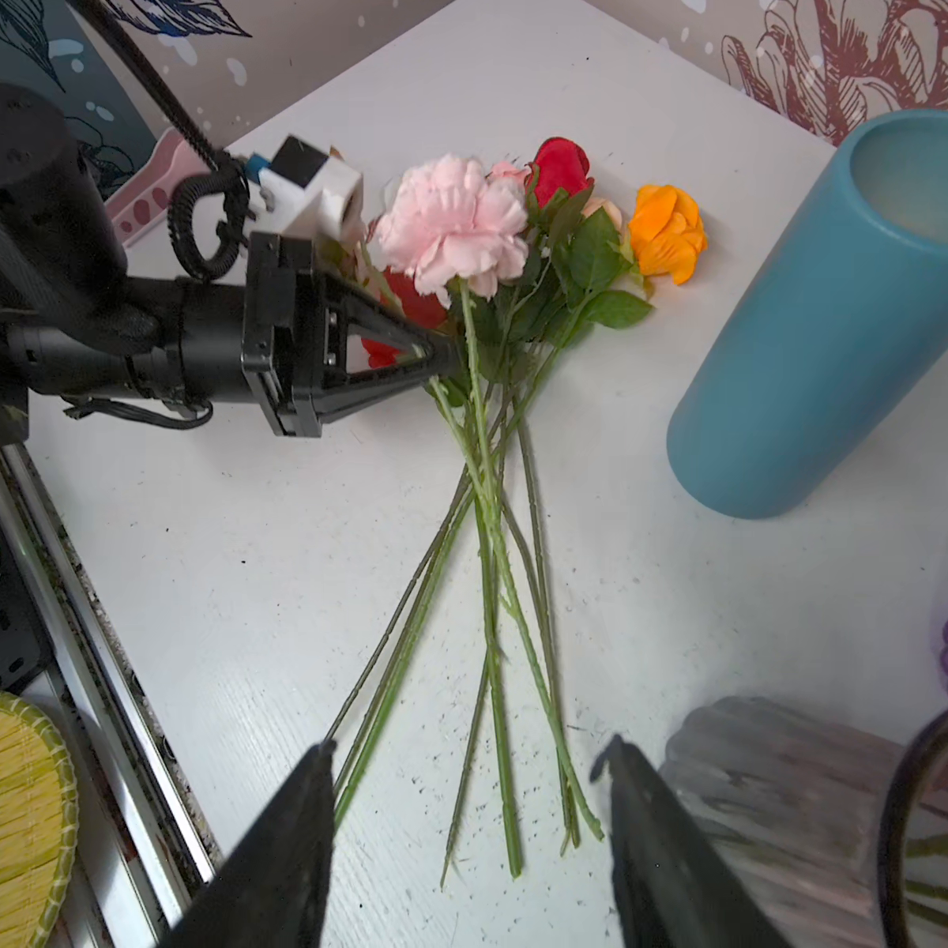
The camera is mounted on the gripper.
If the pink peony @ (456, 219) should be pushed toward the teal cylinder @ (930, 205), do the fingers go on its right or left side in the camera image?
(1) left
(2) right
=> 1
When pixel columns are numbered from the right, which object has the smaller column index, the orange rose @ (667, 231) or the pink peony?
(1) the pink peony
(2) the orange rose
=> 2
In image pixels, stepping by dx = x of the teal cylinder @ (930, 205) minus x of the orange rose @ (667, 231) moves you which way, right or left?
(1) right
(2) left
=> 1
